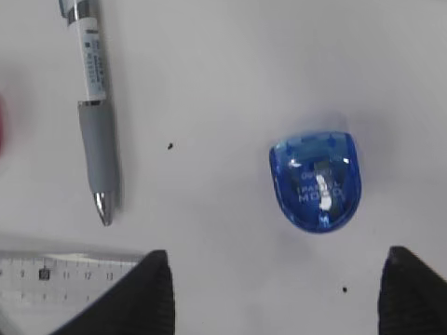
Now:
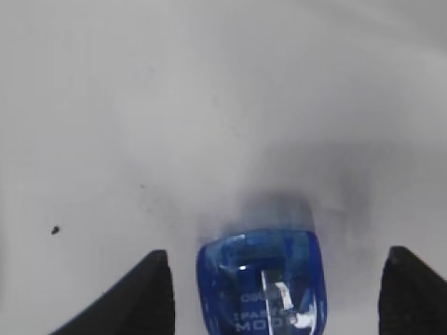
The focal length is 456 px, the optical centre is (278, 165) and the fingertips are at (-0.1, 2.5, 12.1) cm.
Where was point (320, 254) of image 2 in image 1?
[355, 152]
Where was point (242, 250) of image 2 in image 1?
[299, 151]
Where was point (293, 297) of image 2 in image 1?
[337, 180]
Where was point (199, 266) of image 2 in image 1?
[270, 160]
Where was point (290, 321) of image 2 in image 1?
[335, 194]
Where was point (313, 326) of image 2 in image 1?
[351, 201]
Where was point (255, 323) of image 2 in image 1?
[311, 194]
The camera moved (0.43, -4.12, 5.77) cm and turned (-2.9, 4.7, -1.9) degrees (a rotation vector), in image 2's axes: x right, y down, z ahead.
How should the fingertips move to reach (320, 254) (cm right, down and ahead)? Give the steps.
In image 1: (355, 152)
Lens distortion: small
Without the rotation = (355, 152) rotated by (2.9, -4.7, 1.9) degrees = (318, 131)
Shift in y = 131 - 254 = -123 px
Pixels from centre = 131 - 165 = -34 px
Depth = (focal length × move down - pixels from centre × move ahead) / shift = (456 × (-4.12) - (-34) × 5.77) / (-123) = (-1878.72 - (-196.18)) / (-123) = -1682.54 / (-123) = 13.7 cm
Right of the camera = (x - centre x) × depth / focal length = (320 - 278) × 13.7 / 456 = 1.3 cm
Down from the camera = (y - centre y) × depth / focal length = (254 - 165) × 13.7 / 456 = 2.7 cm
From the fingertips = (right, down, depth) - fingertips = (1.3, 2.7, 13.7) - (-0.1, 2.5, 12.1) = (1.4, 0.2, 1.6) cm
If I closed now, would that point be between the fingertips? maybe
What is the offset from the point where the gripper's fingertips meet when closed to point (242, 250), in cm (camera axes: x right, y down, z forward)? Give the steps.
In image 1: (299, 151)
Lens distortion: small
Without the rotation = (299, 151) rotated by (2.9, -4.7, 1.9) degrees = (262, 128)
Shift in y = 128 - 250 = -122 px
Pixels from centre = 128 - 165 = -37 px
Depth = (focal length × move down - pixels from centre × move ahead) / shift = (456 × (-4.12) - (-37) × 5.77) / (-122) = (-1878.72 - (-213.49)) / (-122) = -1665.23 / (-122) = 13.6 cm
Right of the camera = (x - centre x) × depth / focal length = (242 - 278) × 13.6 / 456 = -1.1 cm
Down from the camera = (y - centre y) × depth / focal length = (250 - 165) × 13.6 / 456 = 2.5 cm
From the fingertips = (right, down, depth) - fingertips = (-1.1, 2.5, 13.6) - (-0.1, 2.5, 12.1) = (-1.0, 0.0, 1.5) cm
If I closed now, would that point be between the fingertips? maybe
